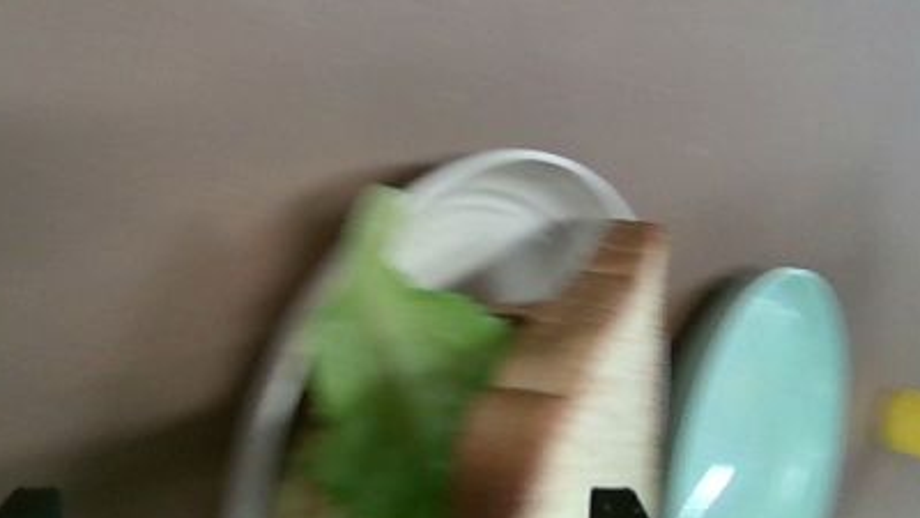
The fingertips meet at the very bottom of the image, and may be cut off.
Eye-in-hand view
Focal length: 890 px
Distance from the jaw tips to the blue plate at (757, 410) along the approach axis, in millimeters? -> Close to 298 millimeters.
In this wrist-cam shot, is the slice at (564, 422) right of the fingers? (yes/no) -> Yes
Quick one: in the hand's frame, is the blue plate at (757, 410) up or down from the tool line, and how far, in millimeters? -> The gripper should go 92 millimeters down.
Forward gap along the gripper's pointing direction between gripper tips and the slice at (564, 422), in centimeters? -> That'd be 4.4 centimeters.
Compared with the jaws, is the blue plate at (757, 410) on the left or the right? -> Right, as far as I can tell.
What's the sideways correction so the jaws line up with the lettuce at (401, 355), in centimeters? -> 1.4 centimeters right or so.
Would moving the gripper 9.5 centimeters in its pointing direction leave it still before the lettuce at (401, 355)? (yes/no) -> No
